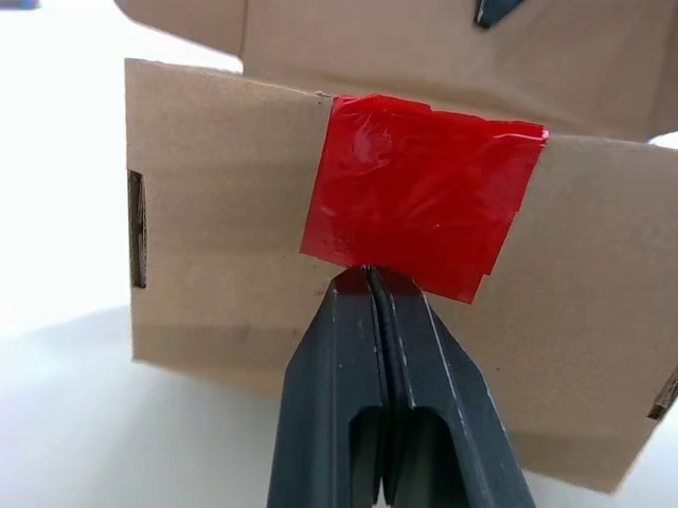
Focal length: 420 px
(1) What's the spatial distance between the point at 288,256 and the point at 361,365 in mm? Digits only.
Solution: 45
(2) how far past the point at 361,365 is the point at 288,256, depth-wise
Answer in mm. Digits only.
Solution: 39
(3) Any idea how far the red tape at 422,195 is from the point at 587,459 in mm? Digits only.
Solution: 78
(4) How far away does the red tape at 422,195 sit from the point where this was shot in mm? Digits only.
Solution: 88
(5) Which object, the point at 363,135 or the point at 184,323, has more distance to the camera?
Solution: point at 184,323
